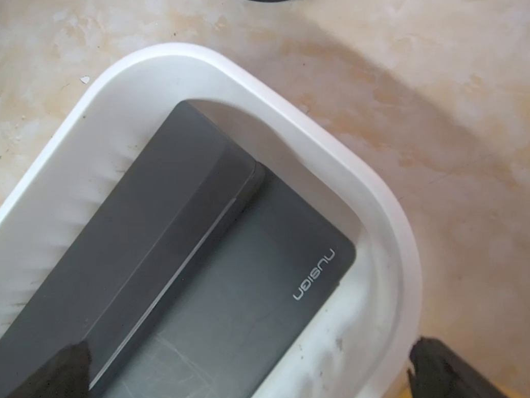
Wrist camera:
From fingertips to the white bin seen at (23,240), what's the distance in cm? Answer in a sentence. The gap is 14.2 centimetres.
